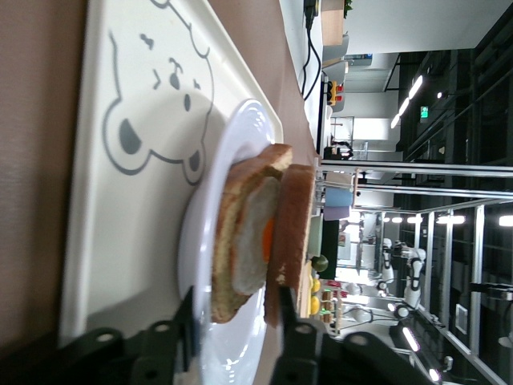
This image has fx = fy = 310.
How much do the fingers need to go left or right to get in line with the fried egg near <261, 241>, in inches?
Close to 0.5 inches right.
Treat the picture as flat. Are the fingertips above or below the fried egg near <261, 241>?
In the picture, the fingertips are below the fried egg near <261, 241>.
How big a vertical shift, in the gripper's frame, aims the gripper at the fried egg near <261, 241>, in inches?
1.3 inches up.
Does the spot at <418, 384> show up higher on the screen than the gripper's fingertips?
No.
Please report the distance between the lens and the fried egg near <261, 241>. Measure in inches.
About 7.4 inches from the camera.
